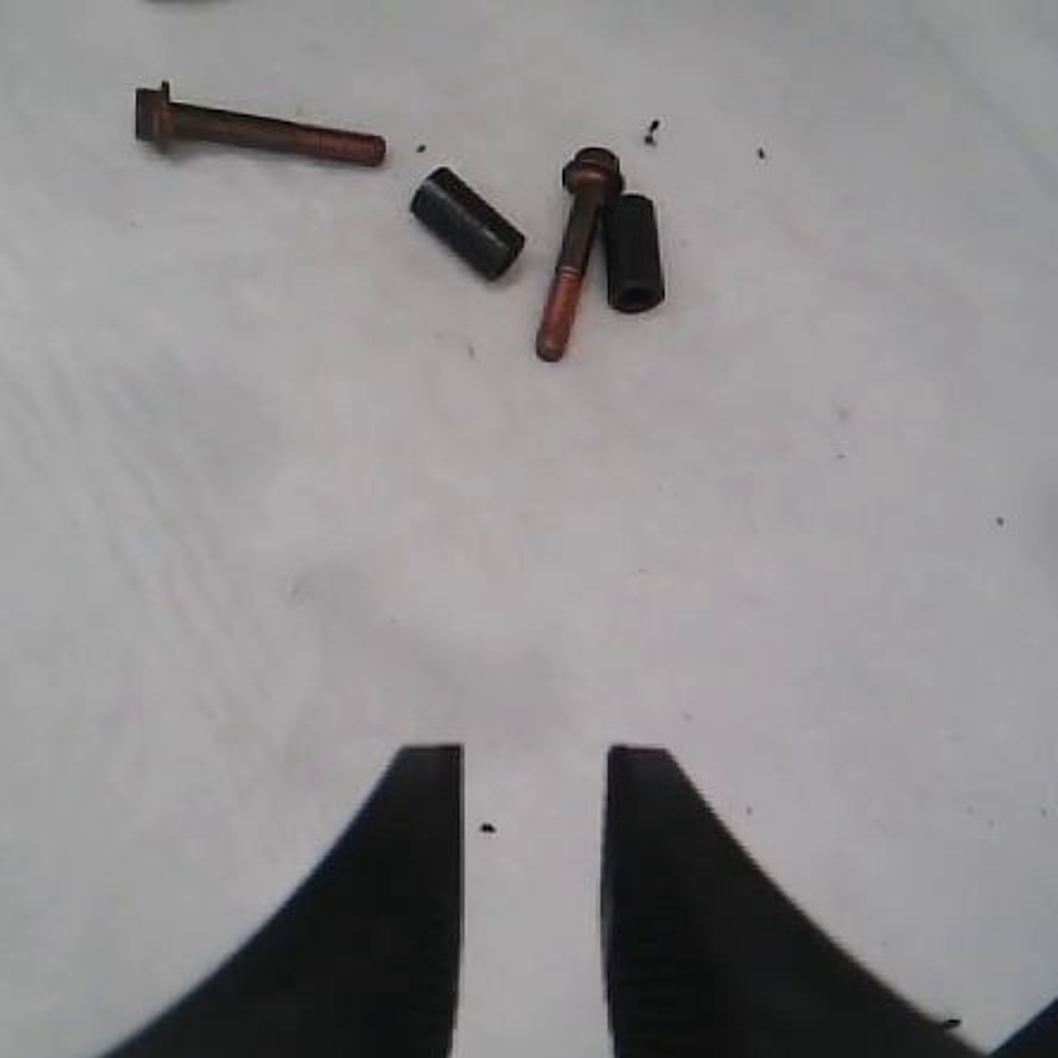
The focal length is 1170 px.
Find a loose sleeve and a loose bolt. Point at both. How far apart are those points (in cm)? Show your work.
Loose sleeve: pixel (468, 222), depth ~ 36.4 cm
Loose bolt: pixel (258, 132), depth ~ 36.6 cm
Offset in the image plane ~ 7.1 cm
Depth offset = 36.6 - 36.4 = 0.2 cm
Straight-line distance = sqrt(offset in the image plane**2 + depth offset**2) = sqrt(7.1**2 + 0.2**2) = 7.1 cm
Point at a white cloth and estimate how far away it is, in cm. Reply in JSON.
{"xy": [120, 596], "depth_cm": 31.0}
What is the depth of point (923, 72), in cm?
46.9
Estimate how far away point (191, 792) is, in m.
0.294
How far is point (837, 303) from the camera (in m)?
0.410
